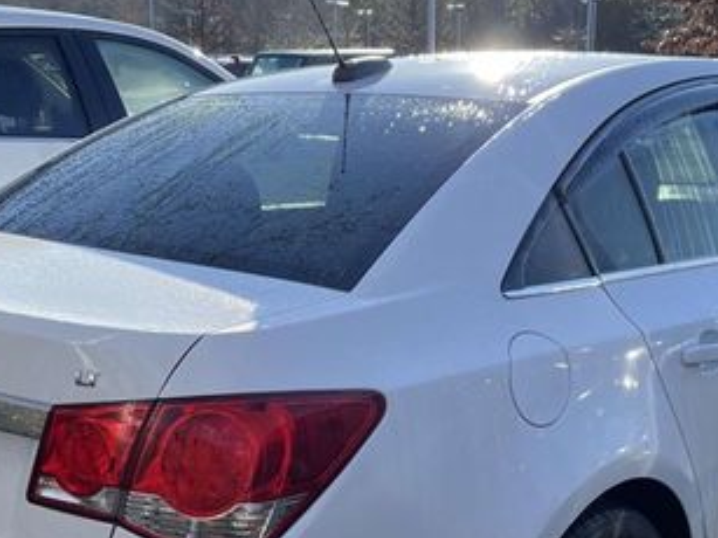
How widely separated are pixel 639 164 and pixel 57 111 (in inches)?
118

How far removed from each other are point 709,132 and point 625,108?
43cm

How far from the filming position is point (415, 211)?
2.27 metres

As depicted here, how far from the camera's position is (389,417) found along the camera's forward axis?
6.19ft

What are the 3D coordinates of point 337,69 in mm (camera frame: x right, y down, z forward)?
(-57, -533, 3146)

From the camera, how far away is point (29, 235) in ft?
8.52

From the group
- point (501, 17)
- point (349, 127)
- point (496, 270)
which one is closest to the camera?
point (496, 270)

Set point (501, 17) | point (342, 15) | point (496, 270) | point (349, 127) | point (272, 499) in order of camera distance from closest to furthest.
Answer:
point (272, 499)
point (496, 270)
point (349, 127)
point (342, 15)
point (501, 17)

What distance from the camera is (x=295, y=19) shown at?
161 feet

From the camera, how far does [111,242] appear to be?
2.44 metres

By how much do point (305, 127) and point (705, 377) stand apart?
110 cm

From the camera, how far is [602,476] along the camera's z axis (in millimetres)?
2208

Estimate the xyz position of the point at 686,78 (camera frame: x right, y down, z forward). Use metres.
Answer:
(0.84, -0.48, 3.01)

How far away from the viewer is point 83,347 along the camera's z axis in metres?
1.86

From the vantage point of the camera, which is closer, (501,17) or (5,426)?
(5,426)

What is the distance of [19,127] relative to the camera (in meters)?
4.81

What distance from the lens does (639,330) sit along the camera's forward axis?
2417mm

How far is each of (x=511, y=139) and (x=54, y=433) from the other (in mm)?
1153

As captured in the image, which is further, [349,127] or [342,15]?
[342,15]

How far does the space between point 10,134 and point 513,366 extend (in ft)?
10.6

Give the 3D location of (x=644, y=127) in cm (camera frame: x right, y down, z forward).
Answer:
(68, -33, 277)

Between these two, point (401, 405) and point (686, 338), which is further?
point (686, 338)

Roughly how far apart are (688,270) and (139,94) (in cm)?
328
